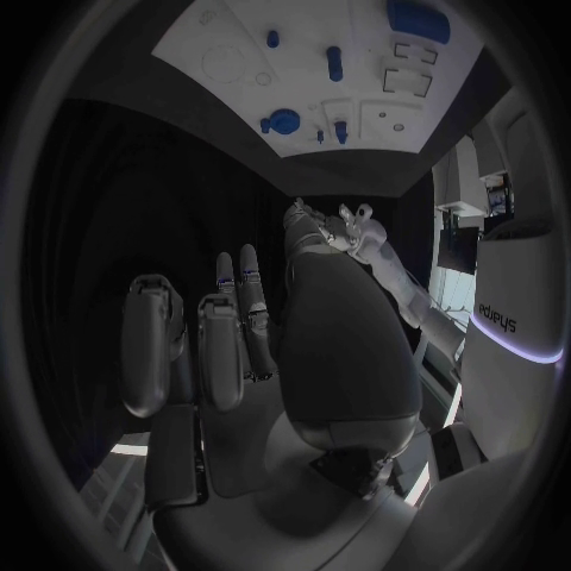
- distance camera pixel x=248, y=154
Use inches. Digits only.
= 15.4
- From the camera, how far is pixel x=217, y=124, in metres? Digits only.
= 0.254
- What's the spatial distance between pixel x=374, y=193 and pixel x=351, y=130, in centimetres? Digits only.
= 48.0
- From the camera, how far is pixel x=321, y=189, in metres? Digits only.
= 0.685
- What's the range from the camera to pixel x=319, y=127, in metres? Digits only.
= 0.272
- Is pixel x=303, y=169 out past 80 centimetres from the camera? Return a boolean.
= false
